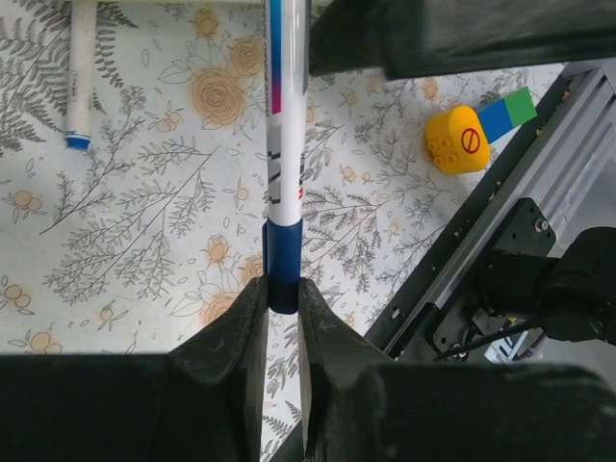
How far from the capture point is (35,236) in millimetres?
261

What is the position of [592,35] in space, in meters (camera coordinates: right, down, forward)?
(0.048, -0.033, 0.072)

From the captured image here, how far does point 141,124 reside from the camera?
291 millimetres

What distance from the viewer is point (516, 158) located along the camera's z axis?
1.599 feet

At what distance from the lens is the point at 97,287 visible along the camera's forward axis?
0.913 ft

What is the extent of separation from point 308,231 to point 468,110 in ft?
0.622

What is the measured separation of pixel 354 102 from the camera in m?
0.372

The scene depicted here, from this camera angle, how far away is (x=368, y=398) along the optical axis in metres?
0.036

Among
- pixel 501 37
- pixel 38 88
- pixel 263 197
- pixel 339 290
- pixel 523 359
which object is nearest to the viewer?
pixel 501 37

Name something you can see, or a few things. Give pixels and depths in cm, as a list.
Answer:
- pen (286, 163): 10.7 cm

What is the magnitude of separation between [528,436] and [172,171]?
300 millimetres

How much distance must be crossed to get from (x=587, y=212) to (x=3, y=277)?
1.973 feet

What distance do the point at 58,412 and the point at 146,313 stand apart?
0.284 metres

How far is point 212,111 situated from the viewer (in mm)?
315

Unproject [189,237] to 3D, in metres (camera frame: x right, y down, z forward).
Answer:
(-0.089, 0.005, 0.307)

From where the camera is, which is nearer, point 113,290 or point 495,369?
point 495,369

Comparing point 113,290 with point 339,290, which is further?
point 339,290

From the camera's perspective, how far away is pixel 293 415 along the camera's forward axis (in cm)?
34.5
